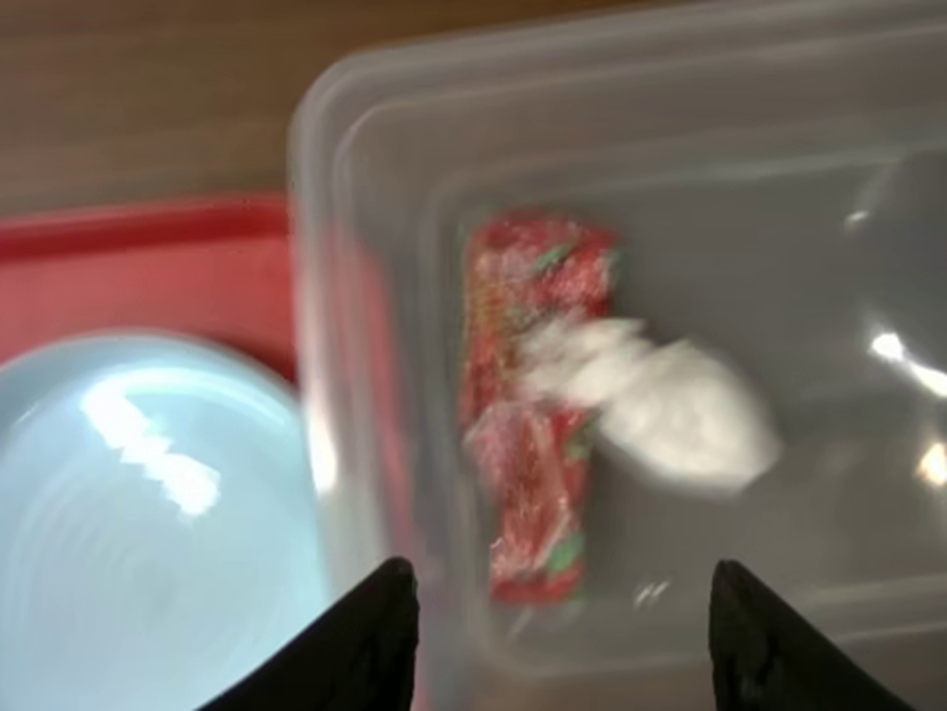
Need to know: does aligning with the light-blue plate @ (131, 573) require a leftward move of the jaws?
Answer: yes
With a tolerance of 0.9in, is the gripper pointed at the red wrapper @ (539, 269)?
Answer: yes
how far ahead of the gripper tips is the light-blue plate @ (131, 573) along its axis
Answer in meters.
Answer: 0.109m forward.
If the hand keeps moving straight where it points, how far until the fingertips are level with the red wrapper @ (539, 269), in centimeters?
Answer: About 14.9cm along the axis.
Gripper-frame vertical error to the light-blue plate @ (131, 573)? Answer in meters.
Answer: It's 0.103m down.
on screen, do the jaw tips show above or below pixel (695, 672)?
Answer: In the photo, the jaw tips are above pixel (695, 672).
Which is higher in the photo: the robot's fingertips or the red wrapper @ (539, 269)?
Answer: In the photo, the red wrapper @ (539, 269) appears higher than the robot's fingertips.
